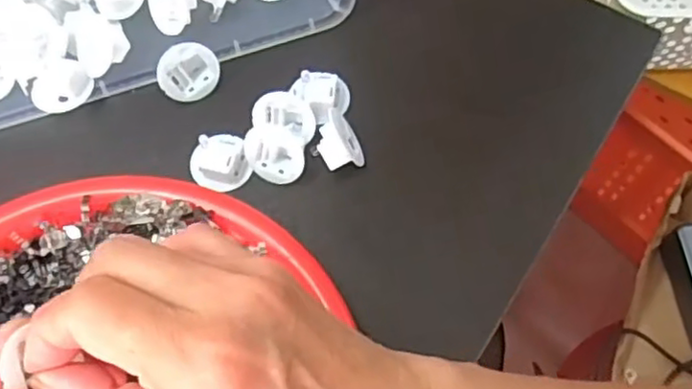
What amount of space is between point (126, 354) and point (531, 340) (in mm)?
942

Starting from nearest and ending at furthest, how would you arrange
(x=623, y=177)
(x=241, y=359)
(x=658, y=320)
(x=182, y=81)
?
(x=241, y=359)
(x=182, y=81)
(x=658, y=320)
(x=623, y=177)

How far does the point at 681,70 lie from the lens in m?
0.66

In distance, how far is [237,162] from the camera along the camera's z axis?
1.130 feet

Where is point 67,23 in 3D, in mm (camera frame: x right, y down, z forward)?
(-155, -95, 366)

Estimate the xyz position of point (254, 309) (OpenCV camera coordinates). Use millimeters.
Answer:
(-26, 33, 189)

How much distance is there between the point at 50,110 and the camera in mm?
355

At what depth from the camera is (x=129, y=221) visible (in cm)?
31.3

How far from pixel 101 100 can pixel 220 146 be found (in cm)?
8.0

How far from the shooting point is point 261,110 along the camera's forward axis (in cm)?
34.3

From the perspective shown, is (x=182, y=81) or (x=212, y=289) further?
(x=182, y=81)

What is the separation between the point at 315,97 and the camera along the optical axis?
0.35 meters

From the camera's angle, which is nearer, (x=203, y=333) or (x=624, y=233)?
(x=203, y=333)

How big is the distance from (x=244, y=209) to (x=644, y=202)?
859 millimetres

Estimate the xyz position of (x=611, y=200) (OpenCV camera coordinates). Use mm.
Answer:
(421, 10, 1043)

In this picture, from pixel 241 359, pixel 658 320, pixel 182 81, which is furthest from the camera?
pixel 658 320

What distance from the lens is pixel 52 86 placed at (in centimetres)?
35.3

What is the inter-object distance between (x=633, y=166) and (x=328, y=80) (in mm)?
724

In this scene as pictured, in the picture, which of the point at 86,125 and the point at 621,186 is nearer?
the point at 86,125

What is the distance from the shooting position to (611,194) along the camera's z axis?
1.03 meters

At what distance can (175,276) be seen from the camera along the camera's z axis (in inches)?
7.77

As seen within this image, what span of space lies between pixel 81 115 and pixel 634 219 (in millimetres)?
909

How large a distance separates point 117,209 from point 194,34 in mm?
117
